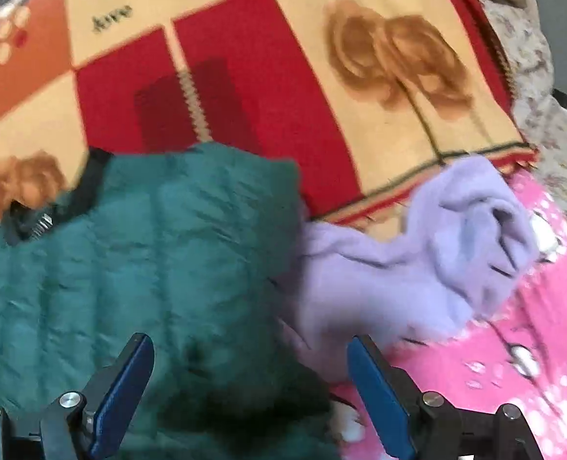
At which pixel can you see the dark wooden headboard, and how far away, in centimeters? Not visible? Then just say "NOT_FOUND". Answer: NOT_FOUND
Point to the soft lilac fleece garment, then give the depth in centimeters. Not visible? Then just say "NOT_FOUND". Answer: <414, 269>, 29.5 cm
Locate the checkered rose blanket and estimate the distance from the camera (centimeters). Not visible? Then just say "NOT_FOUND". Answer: <268, 60>, 29.2 cm
